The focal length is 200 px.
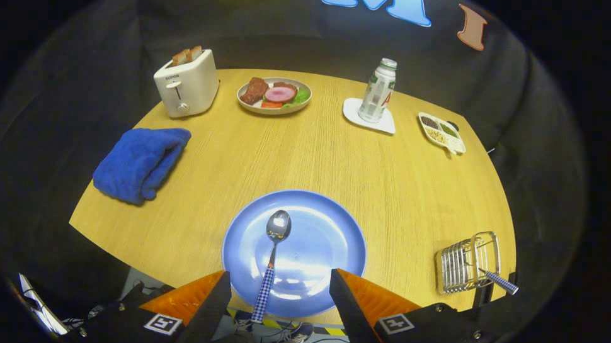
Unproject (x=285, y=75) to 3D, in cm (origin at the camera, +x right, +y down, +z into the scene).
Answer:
(-6.2, -38.5, 63.1)

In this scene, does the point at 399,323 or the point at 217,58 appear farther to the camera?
the point at 217,58

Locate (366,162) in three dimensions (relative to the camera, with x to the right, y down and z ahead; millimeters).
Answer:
(126, -24, 403)

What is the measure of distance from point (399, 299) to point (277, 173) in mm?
307

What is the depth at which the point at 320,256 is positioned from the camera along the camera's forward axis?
0.862 ft

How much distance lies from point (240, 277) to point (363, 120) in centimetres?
47.5

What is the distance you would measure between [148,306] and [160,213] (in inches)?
11.20

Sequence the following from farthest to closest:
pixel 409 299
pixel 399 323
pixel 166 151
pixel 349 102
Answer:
pixel 349 102, pixel 166 151, pixel 409 299, pixel 399 323

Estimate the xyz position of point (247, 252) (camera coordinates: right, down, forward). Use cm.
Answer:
(-7.9, 12.7, 25.2)

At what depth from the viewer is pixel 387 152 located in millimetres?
431

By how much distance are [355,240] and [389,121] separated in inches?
15.52

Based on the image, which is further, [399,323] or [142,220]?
[142,220]

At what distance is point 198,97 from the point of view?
1.305ft

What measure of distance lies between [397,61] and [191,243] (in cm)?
82.0

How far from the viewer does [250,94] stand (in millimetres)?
476

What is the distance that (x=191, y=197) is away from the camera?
12.22 inches

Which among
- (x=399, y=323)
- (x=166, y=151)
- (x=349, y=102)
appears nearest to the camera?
(x=399, y=323)

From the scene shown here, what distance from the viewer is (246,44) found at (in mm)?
560

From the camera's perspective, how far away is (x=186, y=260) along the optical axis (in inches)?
9.41

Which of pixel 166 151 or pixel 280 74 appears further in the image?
pixel 280 74

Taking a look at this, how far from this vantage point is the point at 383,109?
1.539 ft

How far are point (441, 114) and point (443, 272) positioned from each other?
0.66 metres

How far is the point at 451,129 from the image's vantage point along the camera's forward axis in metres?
0.54
